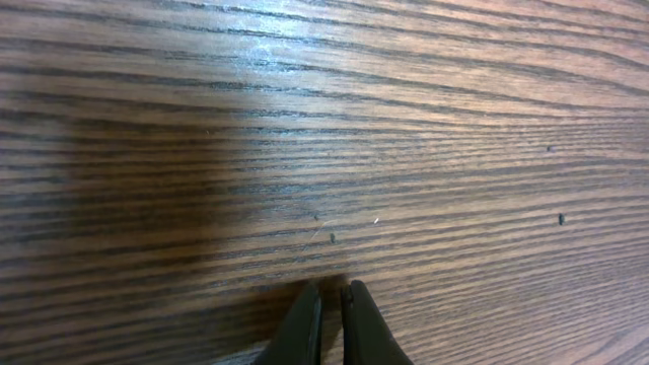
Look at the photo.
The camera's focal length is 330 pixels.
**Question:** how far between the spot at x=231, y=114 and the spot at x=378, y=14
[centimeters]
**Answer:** 4.7 centimeters

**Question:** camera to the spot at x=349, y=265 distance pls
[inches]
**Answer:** 3.9 inches

